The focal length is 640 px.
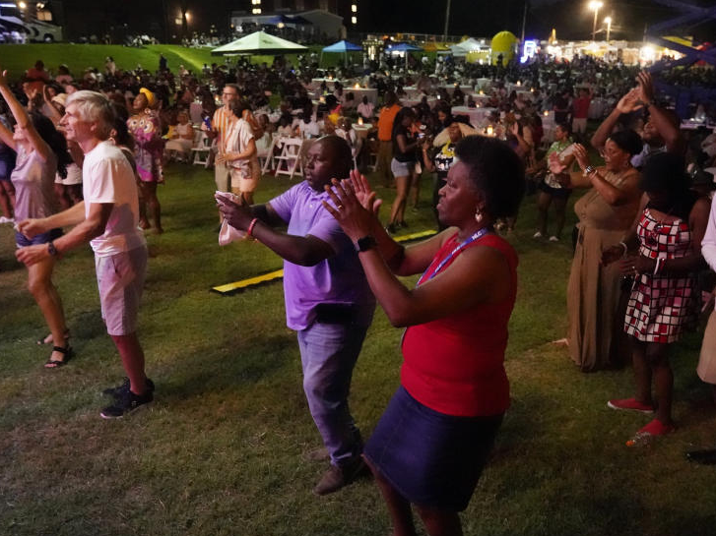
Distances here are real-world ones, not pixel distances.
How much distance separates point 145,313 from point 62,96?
3855 millimetres

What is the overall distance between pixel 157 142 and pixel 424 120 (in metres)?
6.41

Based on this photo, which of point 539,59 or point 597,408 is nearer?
point 597,408

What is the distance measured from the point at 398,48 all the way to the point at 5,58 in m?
17.4

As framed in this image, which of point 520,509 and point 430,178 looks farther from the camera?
point 430,178

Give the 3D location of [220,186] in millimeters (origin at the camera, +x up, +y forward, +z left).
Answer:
(1125, 8790, 1900)

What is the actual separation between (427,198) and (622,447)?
25.2 feet

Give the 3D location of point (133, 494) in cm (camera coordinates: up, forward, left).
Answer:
(-121, 337, 120)

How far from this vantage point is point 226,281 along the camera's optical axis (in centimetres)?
682

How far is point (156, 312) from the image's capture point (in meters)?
6.00

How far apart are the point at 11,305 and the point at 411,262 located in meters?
5.05

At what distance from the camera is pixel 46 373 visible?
4.74 meters

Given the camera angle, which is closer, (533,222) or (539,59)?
(533,222)

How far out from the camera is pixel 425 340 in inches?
84.4

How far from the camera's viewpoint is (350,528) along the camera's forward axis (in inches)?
122

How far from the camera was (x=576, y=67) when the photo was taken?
43.1 metres

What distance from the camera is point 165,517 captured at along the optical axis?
125 inches

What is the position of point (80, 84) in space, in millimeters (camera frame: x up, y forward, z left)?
(4460, 15520, 6729)

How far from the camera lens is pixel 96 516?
319cm

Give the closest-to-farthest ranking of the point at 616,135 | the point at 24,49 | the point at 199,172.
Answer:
the point at 616,135 < the point at 199,172 < the point at 24,49

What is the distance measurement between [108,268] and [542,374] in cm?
317

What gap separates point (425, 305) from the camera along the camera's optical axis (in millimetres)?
1857

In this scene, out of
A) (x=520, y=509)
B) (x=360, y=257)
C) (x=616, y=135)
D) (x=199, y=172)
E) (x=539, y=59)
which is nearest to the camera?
(x=360, y=257)
